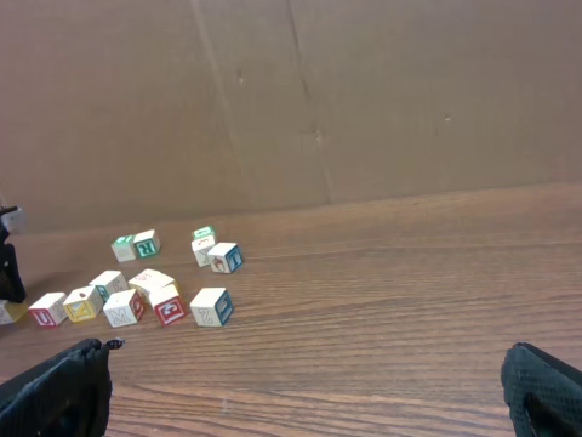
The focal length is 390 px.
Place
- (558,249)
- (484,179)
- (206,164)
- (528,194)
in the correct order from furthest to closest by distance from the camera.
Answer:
(206,164), (484,179), (528,194), (558,249)

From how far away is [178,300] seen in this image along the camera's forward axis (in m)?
0.453

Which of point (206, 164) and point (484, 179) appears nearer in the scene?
point (484, 179)

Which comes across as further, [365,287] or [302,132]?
[302,132]

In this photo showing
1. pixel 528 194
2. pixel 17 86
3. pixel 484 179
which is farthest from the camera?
pixel 17 86

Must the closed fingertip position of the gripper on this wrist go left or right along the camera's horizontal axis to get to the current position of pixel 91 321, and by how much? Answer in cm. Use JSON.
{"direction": "left", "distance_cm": 25.2}

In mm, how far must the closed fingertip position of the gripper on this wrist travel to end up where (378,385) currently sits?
242

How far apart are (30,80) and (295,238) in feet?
1.901

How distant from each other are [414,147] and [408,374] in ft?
1.188

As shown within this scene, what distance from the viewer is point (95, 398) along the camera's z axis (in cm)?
9.3

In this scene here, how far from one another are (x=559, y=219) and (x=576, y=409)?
47.1cm

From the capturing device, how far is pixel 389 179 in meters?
0.608

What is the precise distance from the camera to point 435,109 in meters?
0.542

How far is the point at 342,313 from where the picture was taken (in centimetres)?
39.7

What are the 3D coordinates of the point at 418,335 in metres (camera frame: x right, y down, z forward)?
(0.114, 0.104, 0.343)

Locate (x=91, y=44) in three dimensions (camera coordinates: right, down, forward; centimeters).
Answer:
(-32.7, -28.7, 66.3)

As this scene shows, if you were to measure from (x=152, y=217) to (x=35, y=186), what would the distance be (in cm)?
28.4

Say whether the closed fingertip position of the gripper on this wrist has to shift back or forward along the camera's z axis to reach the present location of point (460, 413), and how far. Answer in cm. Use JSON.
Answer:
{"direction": "forward", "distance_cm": 17.3}

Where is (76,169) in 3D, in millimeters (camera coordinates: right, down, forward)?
(-424, -98, 805)

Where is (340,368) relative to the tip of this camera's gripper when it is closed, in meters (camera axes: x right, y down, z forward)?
(0.037, 0.093, 0.239)

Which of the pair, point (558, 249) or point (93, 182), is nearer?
point (558, 249)

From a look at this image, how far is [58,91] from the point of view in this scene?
0.731m

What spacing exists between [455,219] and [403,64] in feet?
0.727

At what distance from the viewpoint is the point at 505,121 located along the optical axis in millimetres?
523

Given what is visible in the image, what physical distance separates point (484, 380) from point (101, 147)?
73.4 cm

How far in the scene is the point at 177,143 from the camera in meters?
0.699

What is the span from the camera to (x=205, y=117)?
657mm
